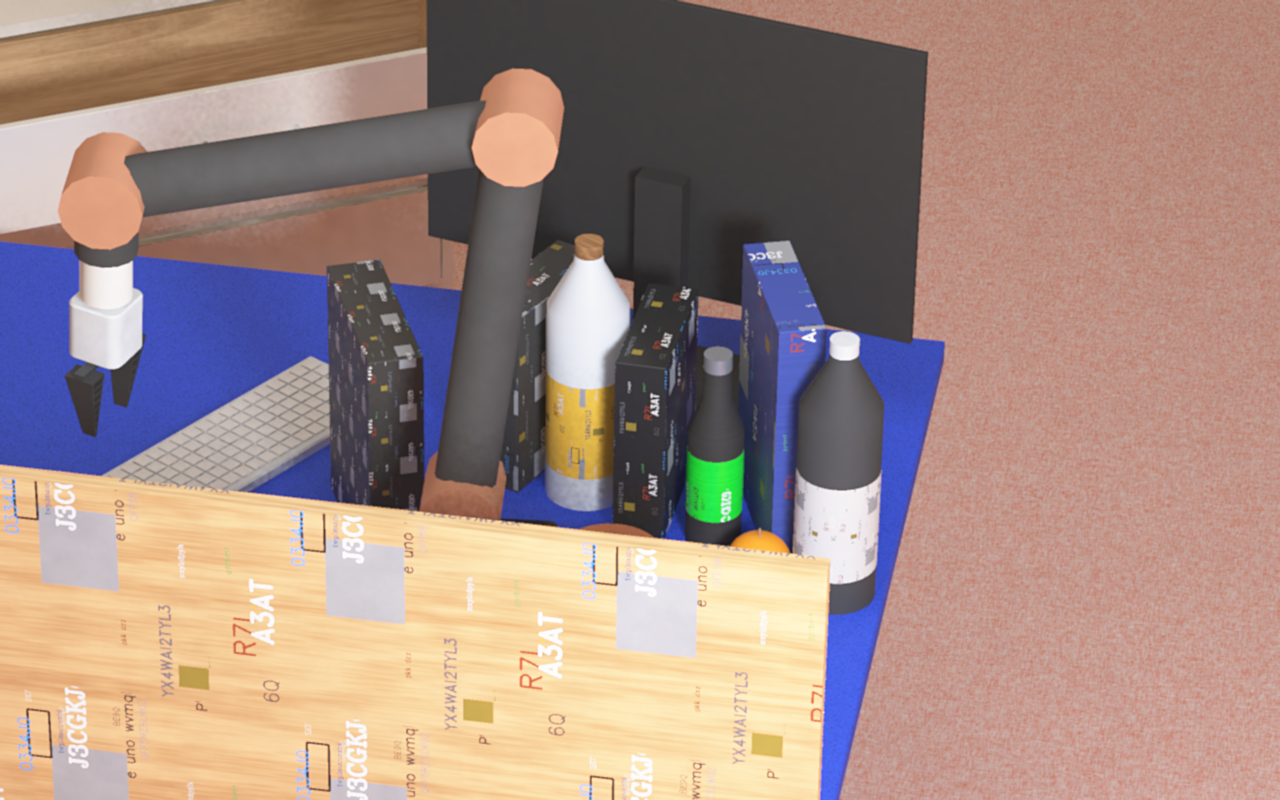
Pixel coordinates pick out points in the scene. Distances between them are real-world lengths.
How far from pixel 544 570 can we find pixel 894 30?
3.380 metres

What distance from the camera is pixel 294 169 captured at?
475.3cm

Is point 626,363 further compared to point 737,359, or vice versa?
point 737,359

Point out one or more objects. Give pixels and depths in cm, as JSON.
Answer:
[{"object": "bottle", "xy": [840, 474], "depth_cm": 506.1}]

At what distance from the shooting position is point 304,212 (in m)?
6.300

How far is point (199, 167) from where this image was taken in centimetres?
476.3

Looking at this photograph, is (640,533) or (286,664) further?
(640,533)

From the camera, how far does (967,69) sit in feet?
25.158

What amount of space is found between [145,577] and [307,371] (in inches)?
37.13

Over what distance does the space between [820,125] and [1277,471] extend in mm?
1627

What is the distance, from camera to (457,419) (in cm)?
490.5

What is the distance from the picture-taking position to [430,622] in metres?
4.566

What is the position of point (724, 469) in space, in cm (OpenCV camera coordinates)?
(8.9, 7.3, 519.3)

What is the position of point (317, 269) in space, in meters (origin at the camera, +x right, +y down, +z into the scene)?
(-0.415, -0.168, 6.347)

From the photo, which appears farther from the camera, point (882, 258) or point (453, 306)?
point (453, 306)

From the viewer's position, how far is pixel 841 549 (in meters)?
5.110

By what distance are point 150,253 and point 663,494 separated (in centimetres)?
122.7

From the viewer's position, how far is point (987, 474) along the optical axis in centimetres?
668.4
